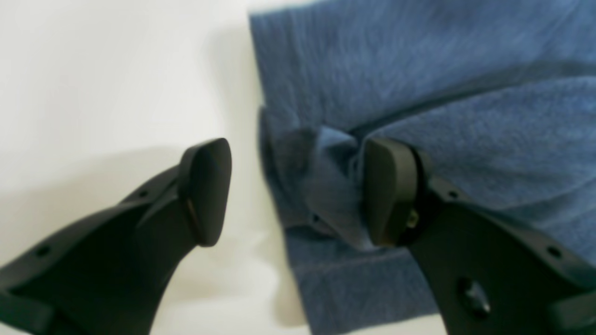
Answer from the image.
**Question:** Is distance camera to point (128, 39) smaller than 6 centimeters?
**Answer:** no

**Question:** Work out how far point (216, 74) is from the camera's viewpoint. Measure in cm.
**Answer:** 14

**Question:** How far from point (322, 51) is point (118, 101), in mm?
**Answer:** 118

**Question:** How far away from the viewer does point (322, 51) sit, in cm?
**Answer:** 11

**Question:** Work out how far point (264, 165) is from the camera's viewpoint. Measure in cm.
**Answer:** 13

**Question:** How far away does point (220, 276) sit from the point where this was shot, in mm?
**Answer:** 157

